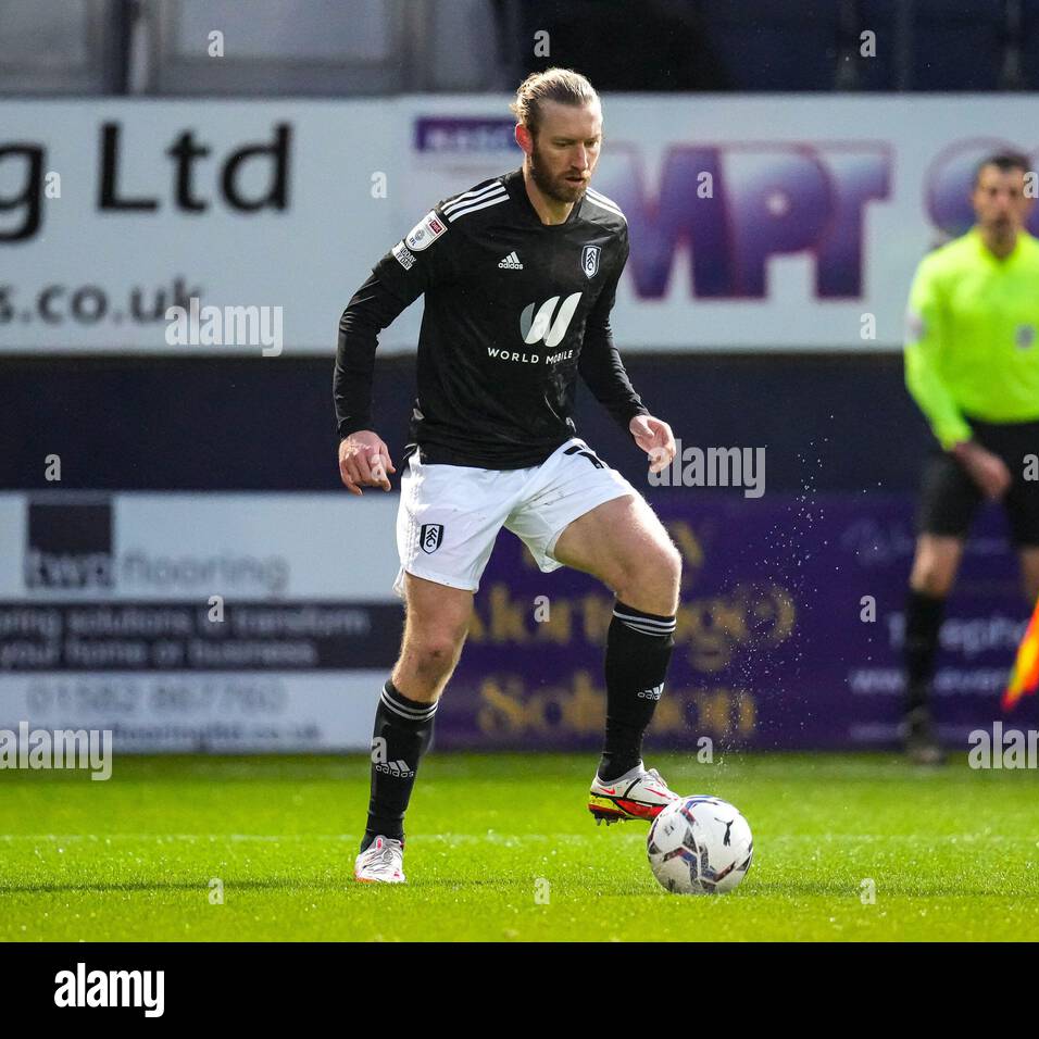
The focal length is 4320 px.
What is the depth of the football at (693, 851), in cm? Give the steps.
Opposite edges: (646, 845), (753, 845)
Actual size ≈ 25.4 cm
Size in pixels = 753 − 646 = 107 px
Distance = focal length × actual size ÷ size in pixels = 4320 × 25.4 ÷ 107 = 1025.5 cm
